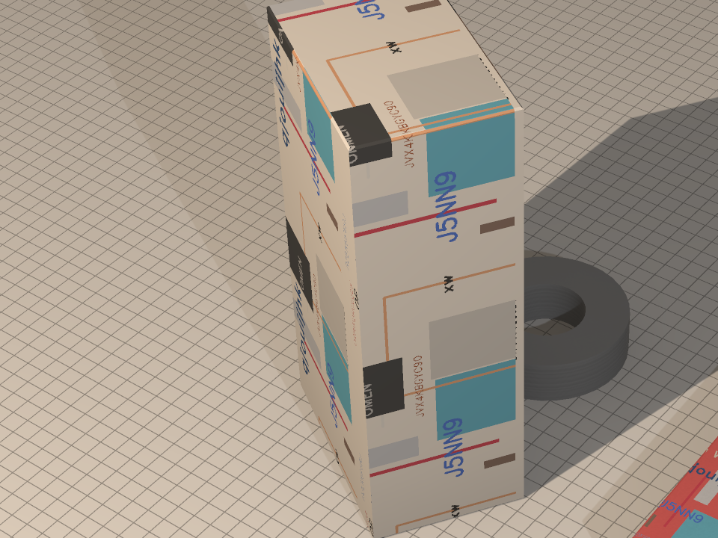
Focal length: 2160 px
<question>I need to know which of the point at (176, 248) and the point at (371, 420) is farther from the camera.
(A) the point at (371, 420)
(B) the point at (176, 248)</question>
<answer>B</answer>
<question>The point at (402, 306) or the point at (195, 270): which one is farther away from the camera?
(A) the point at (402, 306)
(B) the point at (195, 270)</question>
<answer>B</answer>
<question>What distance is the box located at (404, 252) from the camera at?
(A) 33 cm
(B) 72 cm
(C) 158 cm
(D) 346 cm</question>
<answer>B</answer>
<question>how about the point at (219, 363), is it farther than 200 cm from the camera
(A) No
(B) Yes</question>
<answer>A</answer>
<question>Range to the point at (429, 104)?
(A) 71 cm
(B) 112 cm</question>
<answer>A</answer>
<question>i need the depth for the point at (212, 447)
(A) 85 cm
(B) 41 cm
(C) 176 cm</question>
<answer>A</answer>
